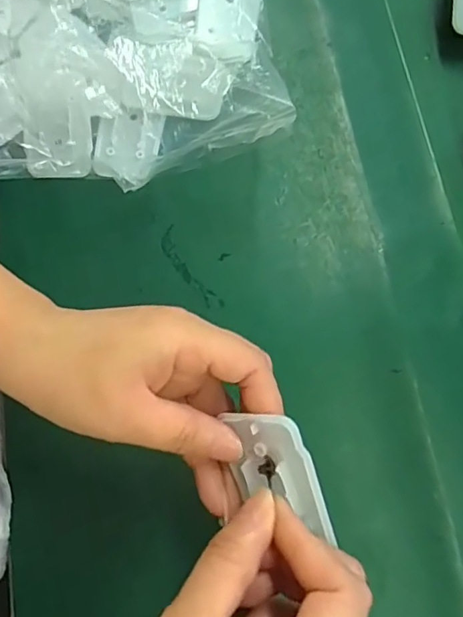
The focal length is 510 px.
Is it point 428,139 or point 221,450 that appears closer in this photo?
point 221,450

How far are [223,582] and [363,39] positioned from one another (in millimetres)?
340

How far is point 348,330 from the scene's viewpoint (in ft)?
1.04

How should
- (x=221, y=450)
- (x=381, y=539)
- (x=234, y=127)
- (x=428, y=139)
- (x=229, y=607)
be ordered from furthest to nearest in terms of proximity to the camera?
(x=428, y=139), (x=381, y=539), (x=234, y=127), (x=221, y=450), (x=229, y=607)

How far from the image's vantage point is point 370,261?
0.32 metres

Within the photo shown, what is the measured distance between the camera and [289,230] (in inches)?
12.73

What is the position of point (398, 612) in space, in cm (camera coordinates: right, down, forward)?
(8.8, 16.0, 29.7)

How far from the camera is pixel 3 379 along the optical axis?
21.0cm

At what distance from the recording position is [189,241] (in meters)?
0.33

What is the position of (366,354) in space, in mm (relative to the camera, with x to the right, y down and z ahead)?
(80, 25, 314)

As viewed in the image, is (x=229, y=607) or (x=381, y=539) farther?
(x=381, y=539)

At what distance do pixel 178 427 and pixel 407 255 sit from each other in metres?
0.19

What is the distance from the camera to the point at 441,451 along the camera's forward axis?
12.04 inches

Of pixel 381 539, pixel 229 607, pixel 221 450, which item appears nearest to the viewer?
pixel 229 607

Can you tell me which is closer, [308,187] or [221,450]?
[221,450]

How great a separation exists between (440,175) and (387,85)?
74 millimetres

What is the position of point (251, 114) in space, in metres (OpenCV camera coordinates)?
(0.010, -0.109, 0.269)

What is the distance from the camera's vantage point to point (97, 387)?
7.83 inches

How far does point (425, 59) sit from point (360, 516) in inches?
11.96

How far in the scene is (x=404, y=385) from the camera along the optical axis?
31.0 centimetres

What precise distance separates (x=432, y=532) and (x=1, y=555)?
23.6 centimetres

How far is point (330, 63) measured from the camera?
13.34 inches

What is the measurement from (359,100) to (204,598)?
11.92 inches
